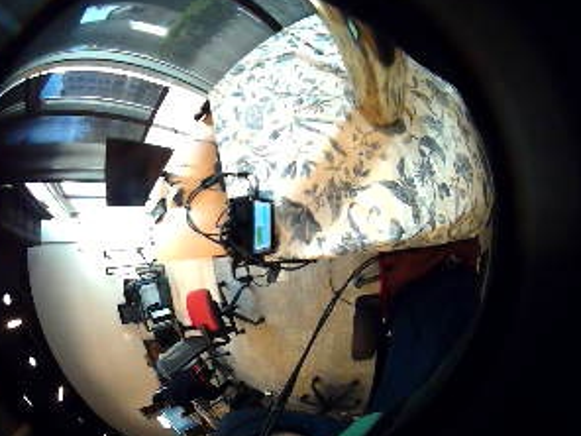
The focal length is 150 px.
how far away is pixel (277, 234) from the camera in this shot
Reply in plain English.

Pixel (277, 234) sits 38.0 centimetres from the camera.

how far away is pixel (354, 187) from the camera in this shot
Reply in plain English.

Pixel (354, 187) sits 30.2 centimetres from the camera.

how far away is pixel (299, 336) from the camera in this shot
Reply in plain English.

Pixel (299, 336) sits 107.9 centimetres from the camera.

how far away is pixel (322, 332) from the camera in this shot
Reply in plain English.

Pixel (322, 332) sits 98.1 centimetres from the camera.

how far away is pixel (348, 124) from the camera in this shot
Reply in plain English.

Pixel (348, 124) sits 29.7 centimetres from the camera.

how far away is pixel (291, 321) from the camera in this shot
Reply in plain English.

Pixel (291, 321) sits 111.4 centimetres from the camera.

